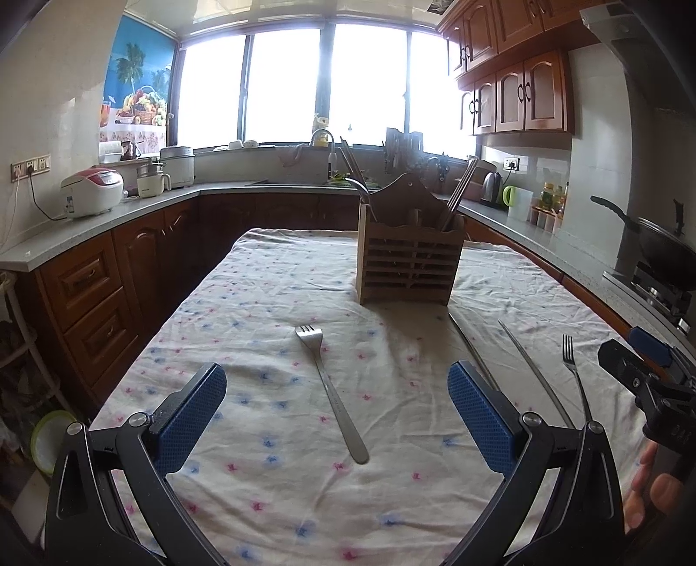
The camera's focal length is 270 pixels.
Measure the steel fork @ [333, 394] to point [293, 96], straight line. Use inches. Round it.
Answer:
87
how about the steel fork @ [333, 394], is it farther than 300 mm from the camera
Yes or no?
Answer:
no
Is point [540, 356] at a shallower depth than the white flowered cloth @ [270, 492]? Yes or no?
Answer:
no
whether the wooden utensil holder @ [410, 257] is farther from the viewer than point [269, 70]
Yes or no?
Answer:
no
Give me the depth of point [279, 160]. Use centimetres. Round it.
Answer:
176
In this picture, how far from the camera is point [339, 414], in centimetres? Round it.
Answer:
21
